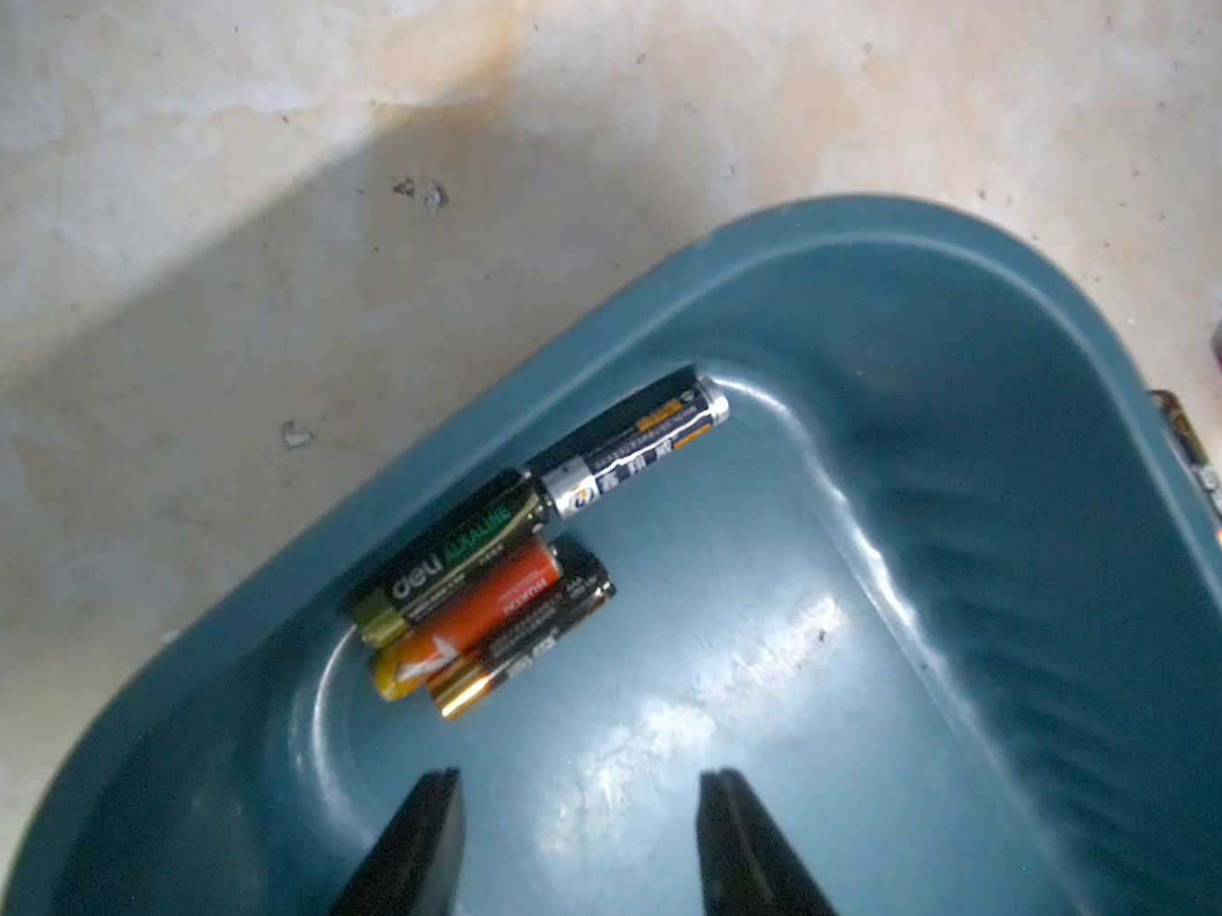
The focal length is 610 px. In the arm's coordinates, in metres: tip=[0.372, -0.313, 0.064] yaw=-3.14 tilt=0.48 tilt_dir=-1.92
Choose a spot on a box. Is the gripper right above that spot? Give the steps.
Box: at (976, 663)
Where the gripper would land: (565, 688)
Offset right in the picture ≈ 0.103 m
Offset up in the picture ≈ 0.000 m
Picture right, in the arm's axes = (cos(yaw), sin(yaw)) = (cos(-3.14), sin(-3.14)) = (-1.000, -0.002)
Picture up, in the arm's axes = (-sin(yaw), cos(yaw)) = (0.002, -1.000)
Move = offset right × picture right + offset up × picture up = 0.103 × (-1.000, -0.002) + 0.000 × (0.002, -1.000) = (-0.103, 0.000) m
Goal = tip + move = (0.372, -0.313) + (-0.103, 0.000) = (0.269, -0.313) m
Length of the move = √((-0.103)² + 0.000²) = 0.103 m
Lined up (within 0.02 m)? 0.103 ≥ 0.02, so no
